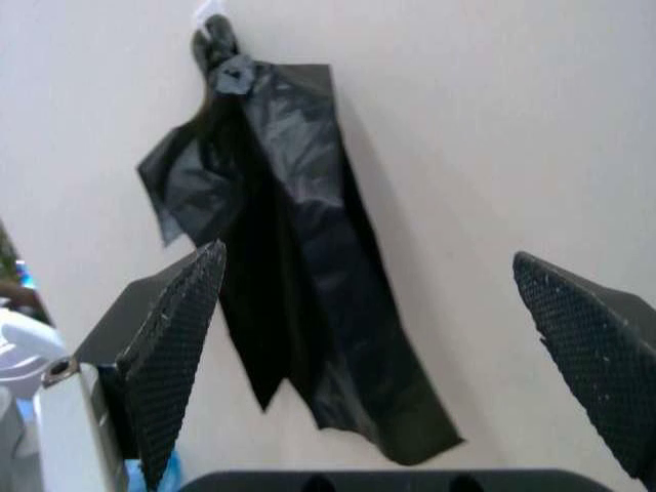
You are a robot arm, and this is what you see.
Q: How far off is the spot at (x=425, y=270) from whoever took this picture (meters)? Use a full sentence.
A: The photo places the spot at (x=425, y=270) at a depth of 0.518 m.
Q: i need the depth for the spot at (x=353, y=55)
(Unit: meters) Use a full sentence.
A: From the look of it, the spot at (x=353, y=55) is 0.474 m from the camera.
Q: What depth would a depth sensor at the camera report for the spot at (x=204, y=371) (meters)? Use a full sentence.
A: The spot at (x=204, y=371) sits 0.697 m from the camera.
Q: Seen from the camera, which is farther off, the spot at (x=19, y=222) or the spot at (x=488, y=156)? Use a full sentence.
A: Measured from the camera, the farther of the spot at (x=19, y=222) and the spot at (x=488, y=156) is the spot at (x=19, y=222).
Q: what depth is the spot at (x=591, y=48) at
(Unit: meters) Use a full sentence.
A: Looking through the camera, the spot at (x=591, y=48) is about 0.401 m away.
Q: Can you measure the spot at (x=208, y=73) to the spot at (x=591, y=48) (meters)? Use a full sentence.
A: The spot at (x=591, y=48) lies at a distance from the spot at (x=208, y=73) of about 0.496 m.
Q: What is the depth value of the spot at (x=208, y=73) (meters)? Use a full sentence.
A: The spot at (x=208, y=73) is at a depth of 0.465 m.
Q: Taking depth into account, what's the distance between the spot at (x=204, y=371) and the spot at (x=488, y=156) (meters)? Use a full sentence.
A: Going straight from the spot at (x=204, y=371) to the spot at (x=488, y=156) covers 0.611 m.
